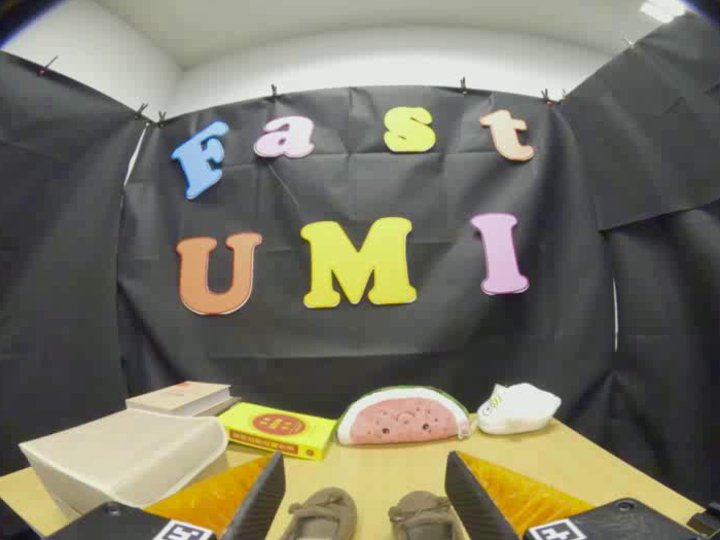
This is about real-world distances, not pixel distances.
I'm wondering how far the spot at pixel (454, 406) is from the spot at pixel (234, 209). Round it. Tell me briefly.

Looks like 41 inches.

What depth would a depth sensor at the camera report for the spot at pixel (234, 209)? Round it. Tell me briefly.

About 45 inches from the camera.

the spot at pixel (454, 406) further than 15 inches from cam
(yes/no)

Yes.

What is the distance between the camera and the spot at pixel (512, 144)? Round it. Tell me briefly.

I'd estimate 44 inches.

